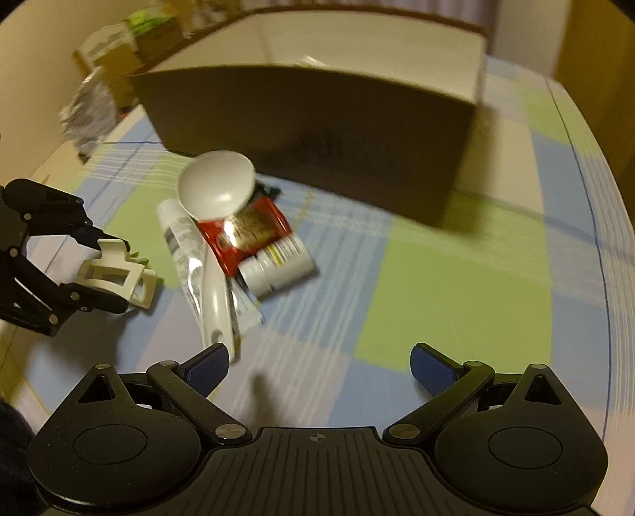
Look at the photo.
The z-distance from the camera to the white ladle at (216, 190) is two hundred fifty-two millimetres.
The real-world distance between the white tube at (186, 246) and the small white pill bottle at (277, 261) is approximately seventy-nine millimetres.
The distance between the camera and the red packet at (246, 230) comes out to two hundred seven millimetres.
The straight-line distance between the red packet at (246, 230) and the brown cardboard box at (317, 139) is eighty-four millimetres.
